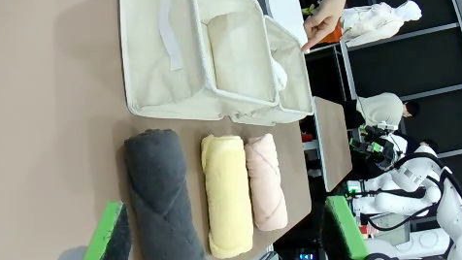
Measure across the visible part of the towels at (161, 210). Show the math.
Actual size ≈ 7.7 cm
Edge pixels: (134, 217), (191, 204)
Size in the image = √((191 − 134)² + (217 − 204)²) = 58 px
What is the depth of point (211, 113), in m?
0.60
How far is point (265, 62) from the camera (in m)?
0.68
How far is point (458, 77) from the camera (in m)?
3.75
